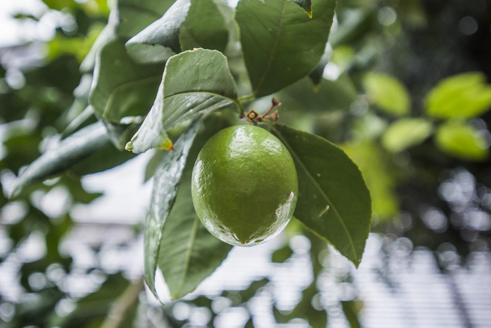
Question: Tell me the distance from the viewpoint to the leaf midrib at 320,190. Roughly is fine. Use a full sentence.
Answer: The estimated depth of the leaf midrib at 320,190 from the camera is 235 millimetres.

Question: closer to camera: the green lime or the green leaf at 181,219? Use a full sentence.
Answer: In this photo, of the green lime and the green leaf at 181,219, the one closer to the camera is the green lime.

Question: Need the farther of the surface at 177,242 and the surface at 229,208 from the camera. Use a full sentence.
Answer: Checking the surface at 177,242 against the surface at 229,208, the farther from the camera turns out to be the surface at 177,242.

Question: Please compute the straight-line distance between the green leaf at 181,219 and the green lime at 244,186. Roughly is fine. Use a full sentence.
Answer: Going straight from the green leaf at 181,219 to the green lime at 244,186 covers 88 millimetres.

Question: Let me know whether the surface at 260,9 is farther from the camera than 480 millimetres. Yes or no?
Answer: No

